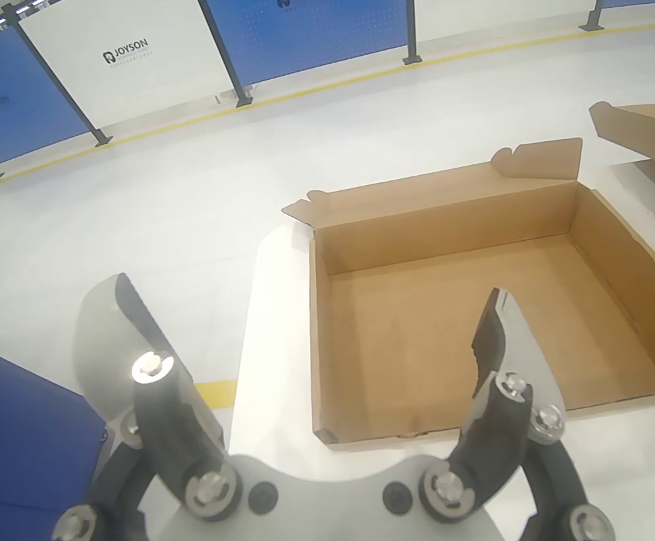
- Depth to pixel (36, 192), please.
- 268cm
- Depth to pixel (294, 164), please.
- 202cm
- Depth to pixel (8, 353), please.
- 150cm
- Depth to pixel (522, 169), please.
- 45cm
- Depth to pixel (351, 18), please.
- 242cm
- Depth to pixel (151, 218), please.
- 199cm
